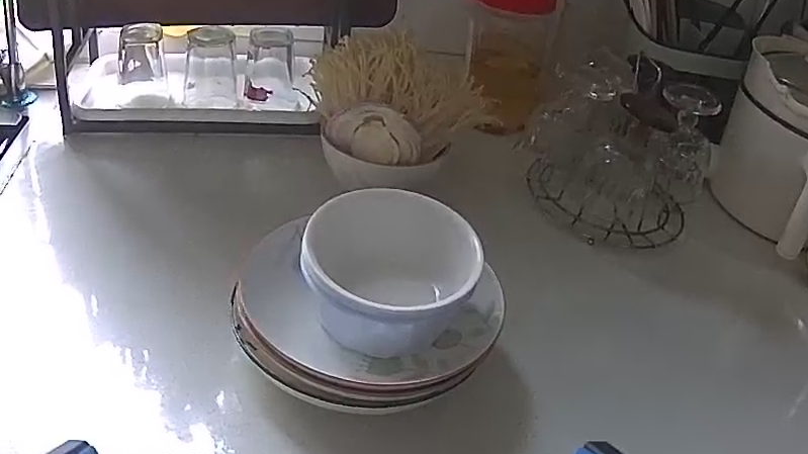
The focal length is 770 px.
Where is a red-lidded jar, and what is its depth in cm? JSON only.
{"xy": [517, 10], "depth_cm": 76.8}
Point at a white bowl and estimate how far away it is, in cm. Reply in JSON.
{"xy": [392, 262], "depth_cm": 56.6}
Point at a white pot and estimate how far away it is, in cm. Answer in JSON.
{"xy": [797, 148], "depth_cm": 66.0}
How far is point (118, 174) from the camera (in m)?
0.708
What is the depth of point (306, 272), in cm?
49.5
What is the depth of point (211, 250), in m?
0.633
